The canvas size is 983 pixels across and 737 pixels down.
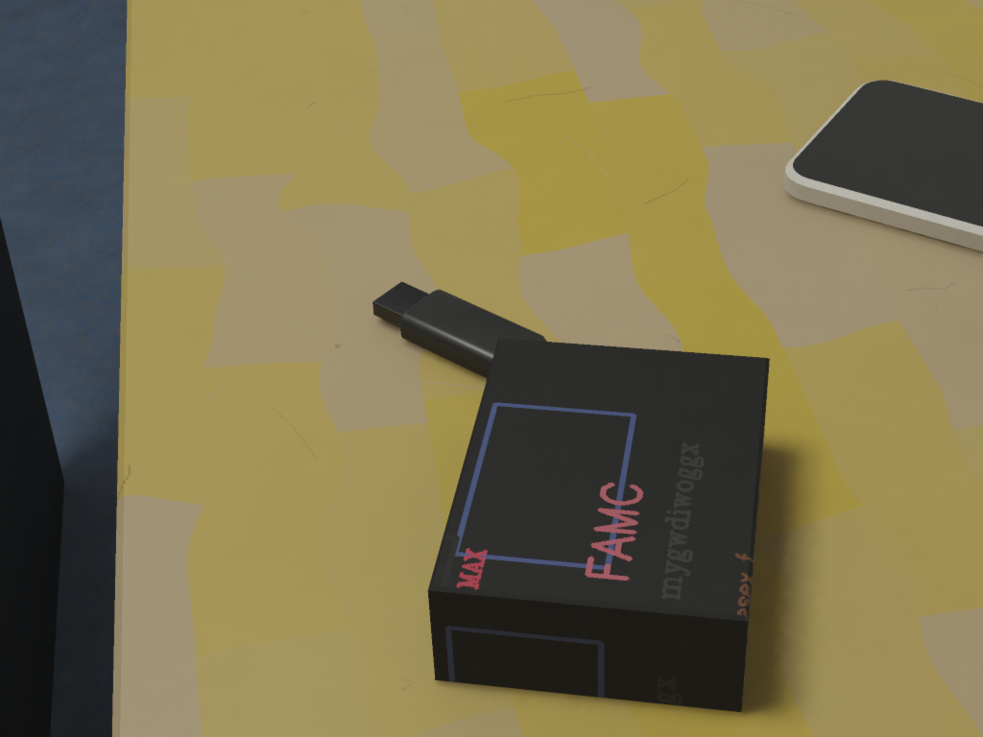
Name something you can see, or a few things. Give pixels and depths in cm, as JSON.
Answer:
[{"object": "USB stick", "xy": [448, 325], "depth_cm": 46.6}]

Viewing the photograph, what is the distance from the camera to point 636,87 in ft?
1.90

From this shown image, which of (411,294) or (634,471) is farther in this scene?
(411,294)

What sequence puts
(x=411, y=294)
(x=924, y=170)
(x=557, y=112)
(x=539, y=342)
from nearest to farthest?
(x=539, y=342) → (x=411, y=294) → (x=924, y=170) → (x=557, y=112)

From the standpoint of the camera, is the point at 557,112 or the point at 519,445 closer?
the point at 519,445

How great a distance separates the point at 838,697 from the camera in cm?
37.3

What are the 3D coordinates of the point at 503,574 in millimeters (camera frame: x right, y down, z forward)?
(2, 42, 366)

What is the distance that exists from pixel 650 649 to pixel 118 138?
187.4cm

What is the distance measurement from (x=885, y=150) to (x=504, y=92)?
126mm

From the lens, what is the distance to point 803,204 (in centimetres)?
52.2

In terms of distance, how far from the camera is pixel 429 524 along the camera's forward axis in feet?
1.38

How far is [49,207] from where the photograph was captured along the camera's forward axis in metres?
2.03

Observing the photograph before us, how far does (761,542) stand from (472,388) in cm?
9.0

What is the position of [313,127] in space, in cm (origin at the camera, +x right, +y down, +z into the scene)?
(-5.6, -7.6, 56.8)

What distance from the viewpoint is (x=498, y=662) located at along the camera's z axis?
37.3 centimetres

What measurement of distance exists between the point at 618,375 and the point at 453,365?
0.213 ft

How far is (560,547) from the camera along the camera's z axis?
1.218ft

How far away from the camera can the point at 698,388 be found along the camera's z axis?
411 mm
